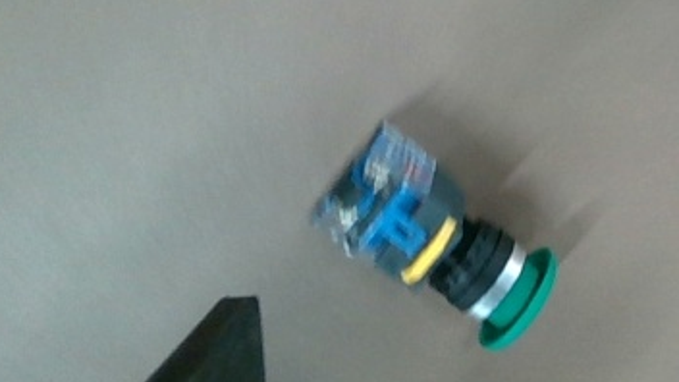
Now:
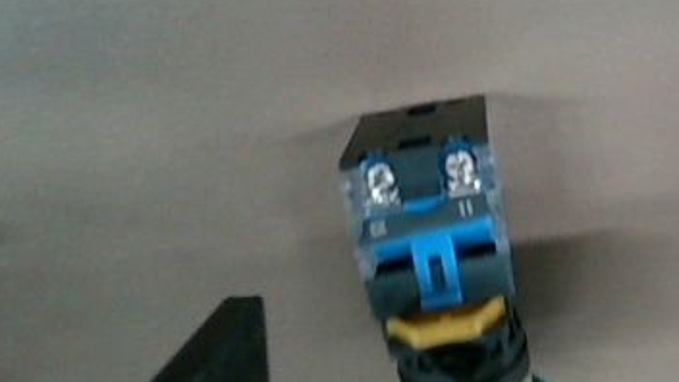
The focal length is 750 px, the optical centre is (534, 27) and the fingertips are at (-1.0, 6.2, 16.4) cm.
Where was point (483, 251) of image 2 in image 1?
[419, 201]
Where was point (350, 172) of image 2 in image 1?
[320, 220]
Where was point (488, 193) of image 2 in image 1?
[397, 172]
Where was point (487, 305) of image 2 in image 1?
[441, 230]
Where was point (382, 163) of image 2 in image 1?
[333, 202]
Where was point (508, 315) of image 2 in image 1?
[458, 227]
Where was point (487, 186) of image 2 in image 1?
[394, 169]
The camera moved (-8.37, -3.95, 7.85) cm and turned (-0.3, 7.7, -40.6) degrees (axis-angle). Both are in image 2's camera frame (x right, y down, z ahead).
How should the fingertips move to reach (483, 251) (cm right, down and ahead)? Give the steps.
In image 1: (419, 201)
Lens distortion: small
With the camera's turn undone = (419, 201) rotated by (0.3, -7.7, 40.6) degrees = (233, 48)
Parallax in x = 233 - 483 = -250 px
Pixels from centre = 233 - 534 = -301 px
Depth = (focal length × move right - pixels from centre × move ahead) / parallax = (750 × (-8.37) - (-301) × 7.85) / (-250) = (-6277.5 - (-2362.85)) / (-250) = -3914.65 / (-250) = 15.7 cm
Right of the camera = (x - centre x) × depth / focal length = (483 - 534) × 15.7 / 750 = -1.1 cm
Down from the camera = (y - centre y) × depth / focal length = (251 - 27) × 15.7 / 750 = 4.7 cm
From the fingertips = (right, down, depth) - fingertips = (-1.1, 4.7, 15.7) - (-1.0, 6.2, 16.4) = (-0.1, -1.5, -0.7) cm
Would the fingertips close on that exact spot? maybe
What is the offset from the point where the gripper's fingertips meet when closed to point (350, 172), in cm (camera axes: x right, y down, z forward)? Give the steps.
In image 1: (320, 220)
Lens distortion: small
With the camera's turn undone = (320, 220) rotated by (0.3, -7.7, 40.6) degrees = (135, -5)
Parallax in x = 135 - 350 = -215 px
Pixels from centre = 135 - 534 = -399 px
Depth = (focal length × move right - pixels from centre × move ahead) / parallax = (750 × (-8.37) - (-399) × 7.85) / (-215) = (-6277.5 - (-3132.15)) / (-215) = -3145.35 / (-215) = 14.6 cm
Right of the camera = (x - centre x) × depth / focal length = (350 - 534) × 14.6 / 750 = -3.6 cm
Down from the camera = (y - centre y) × depth / focal length = (172 - 27) × 14.6 / 750 = 2.8 cm
From the fingertips = (right, down, depth) - fingertips = (-3.6, 2.8, 14.6) - (-1.0, 6.2, 16.4) = (-2.6, -3.4, -1.8) cm
Would the fingertips close on that exact spot? no
